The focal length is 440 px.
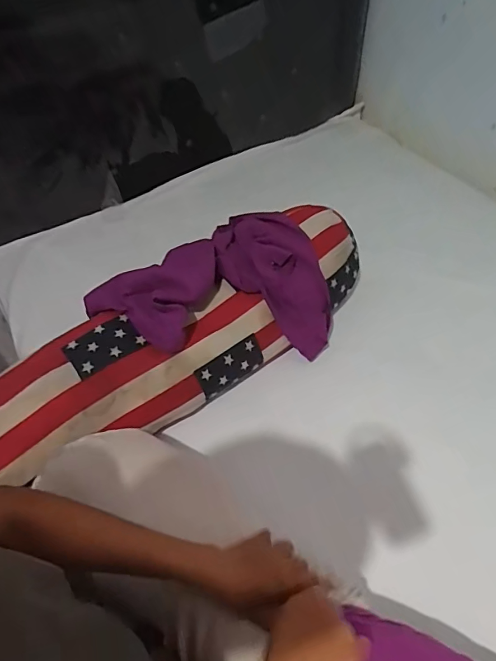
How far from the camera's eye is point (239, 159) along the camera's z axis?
4.136 ft

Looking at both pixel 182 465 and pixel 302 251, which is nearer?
pixel 182 465

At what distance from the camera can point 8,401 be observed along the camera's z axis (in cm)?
66.5

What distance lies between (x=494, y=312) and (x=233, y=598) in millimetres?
857

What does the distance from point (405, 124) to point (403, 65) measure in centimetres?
15.4

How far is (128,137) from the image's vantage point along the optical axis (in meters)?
1.047

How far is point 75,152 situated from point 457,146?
3.201ft

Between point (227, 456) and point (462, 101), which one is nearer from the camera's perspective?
point (227, 456)

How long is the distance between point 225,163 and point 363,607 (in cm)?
112.4

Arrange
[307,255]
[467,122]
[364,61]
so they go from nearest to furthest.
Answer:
[307,255] → [467,122] → [364,61]

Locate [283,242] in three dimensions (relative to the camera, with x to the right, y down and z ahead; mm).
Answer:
(67, -164, 817)

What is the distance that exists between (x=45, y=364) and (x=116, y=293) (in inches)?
6.86

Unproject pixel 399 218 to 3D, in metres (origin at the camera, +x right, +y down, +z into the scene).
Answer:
(0.444, -0.327, 1.277)

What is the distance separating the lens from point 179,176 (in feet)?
3.955

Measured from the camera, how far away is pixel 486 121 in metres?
1.086

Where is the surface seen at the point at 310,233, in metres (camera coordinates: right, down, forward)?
(0.123, -0.191, 0.855)

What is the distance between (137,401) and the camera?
69.6 cm

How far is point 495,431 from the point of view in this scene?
77.4cm

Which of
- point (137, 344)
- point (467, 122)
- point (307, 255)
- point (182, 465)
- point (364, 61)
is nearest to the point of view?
point (182, 465)

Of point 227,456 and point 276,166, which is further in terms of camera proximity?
point 276,166

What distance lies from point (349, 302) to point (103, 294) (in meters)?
0.496

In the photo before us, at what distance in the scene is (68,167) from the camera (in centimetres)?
109.1

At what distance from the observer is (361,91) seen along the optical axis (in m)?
1.354
